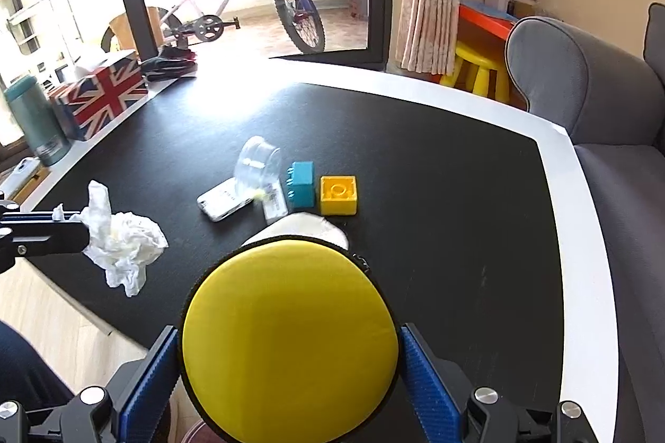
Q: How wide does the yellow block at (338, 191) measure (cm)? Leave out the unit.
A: 3.4
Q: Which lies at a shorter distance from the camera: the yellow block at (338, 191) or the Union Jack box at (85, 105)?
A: yellow block
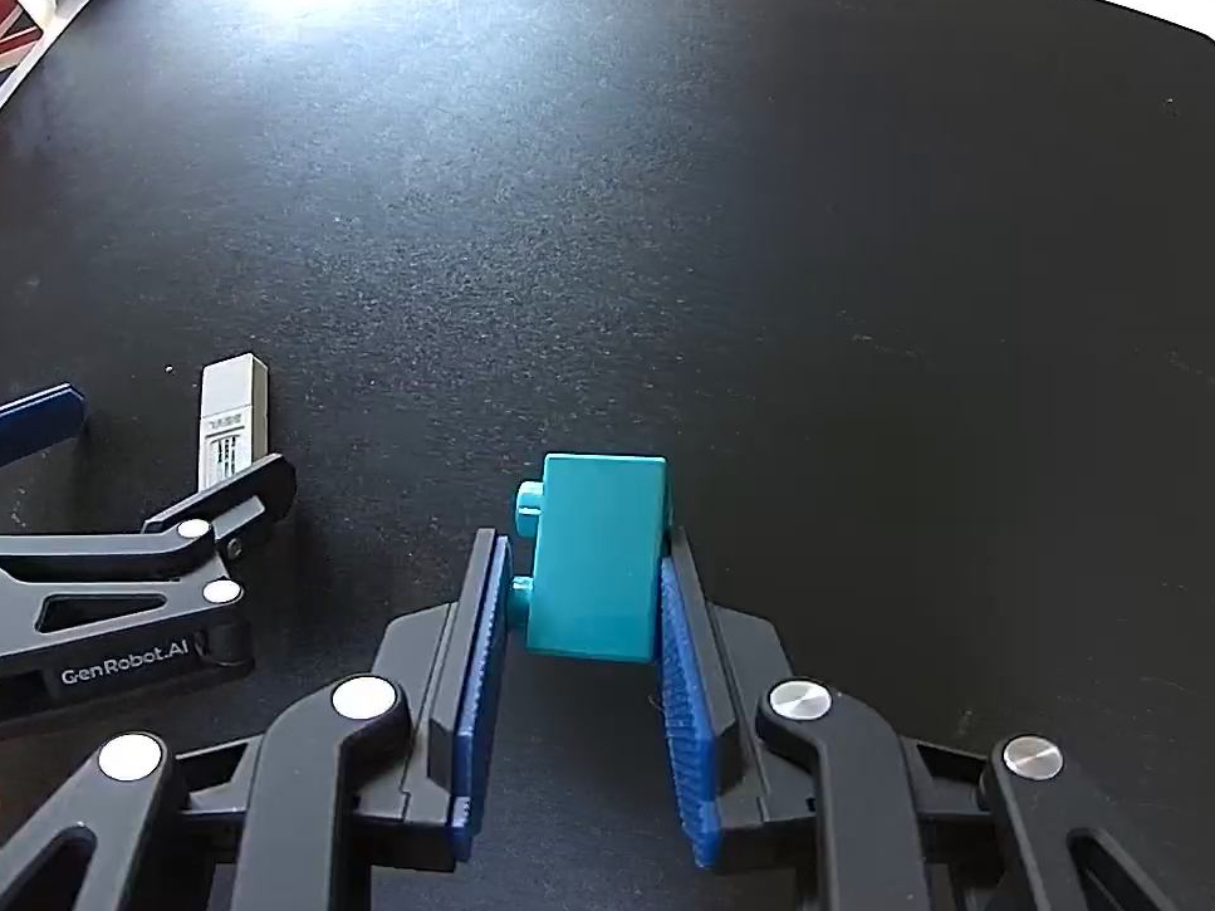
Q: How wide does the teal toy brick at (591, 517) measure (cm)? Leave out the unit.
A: 1.9
